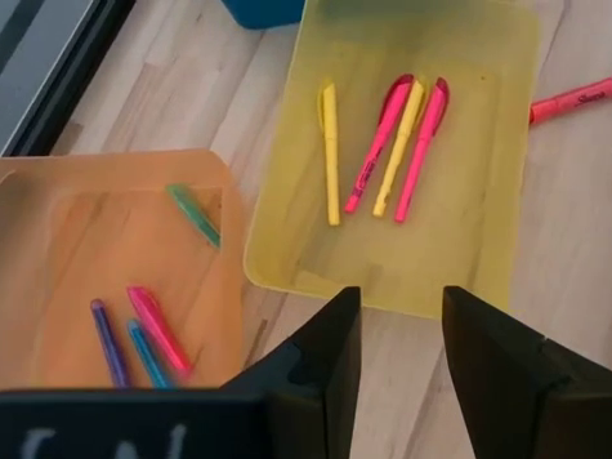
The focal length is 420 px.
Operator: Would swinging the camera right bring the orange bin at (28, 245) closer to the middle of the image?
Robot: No.
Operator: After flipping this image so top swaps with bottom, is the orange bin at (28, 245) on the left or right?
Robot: Left.
